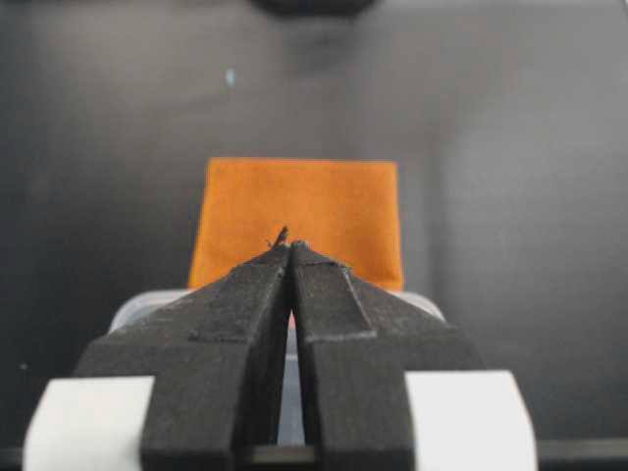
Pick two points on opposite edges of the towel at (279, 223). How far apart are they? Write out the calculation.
True size ~ 16.4 cm
Opposite edges: (199, 222), (399, 225)
Size in pixels = sqrt((399 - 199)**2 + (225 - 222)**2) = 200 px
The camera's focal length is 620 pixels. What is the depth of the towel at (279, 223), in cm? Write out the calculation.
Distance from the camera = focal length * true size / size in pixels = 620 * 16.4 / 200 = 50.8 cm
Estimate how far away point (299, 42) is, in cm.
63.2
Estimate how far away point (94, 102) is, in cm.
60.0
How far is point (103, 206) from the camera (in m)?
0.53
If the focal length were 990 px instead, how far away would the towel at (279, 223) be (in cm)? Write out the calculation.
Distance from the camera = focal length * true size / size in pixels = 990 * 16.4 / 200 = 81.2 cm
